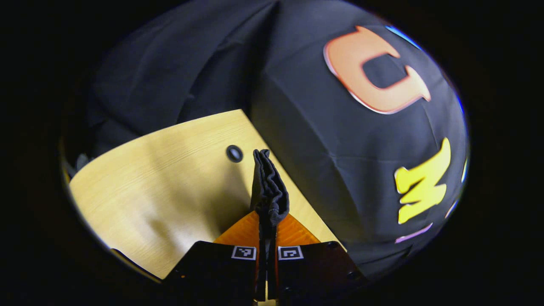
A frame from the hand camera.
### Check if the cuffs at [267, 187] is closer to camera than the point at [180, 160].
yep

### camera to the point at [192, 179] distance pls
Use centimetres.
Looks like 26.9 centimetres.

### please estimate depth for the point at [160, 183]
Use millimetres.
207 millimetres, roughly.

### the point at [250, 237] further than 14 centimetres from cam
nope

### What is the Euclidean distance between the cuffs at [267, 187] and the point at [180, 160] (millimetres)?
Straight line: 240 millimetres.

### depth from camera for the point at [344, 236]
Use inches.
Estimated at 19.5 inches.

